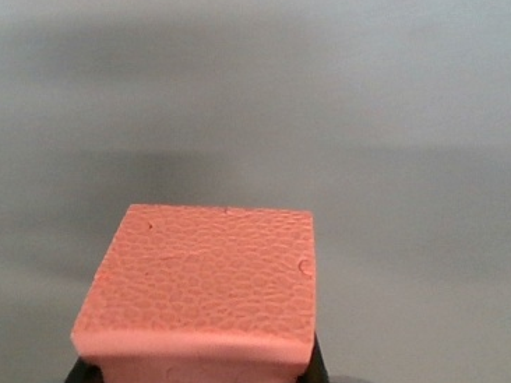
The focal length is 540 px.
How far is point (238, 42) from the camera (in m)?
0.290
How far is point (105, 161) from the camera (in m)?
0.314
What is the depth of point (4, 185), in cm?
32.4
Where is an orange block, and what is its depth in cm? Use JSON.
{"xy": [196, 323], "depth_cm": 12.5}
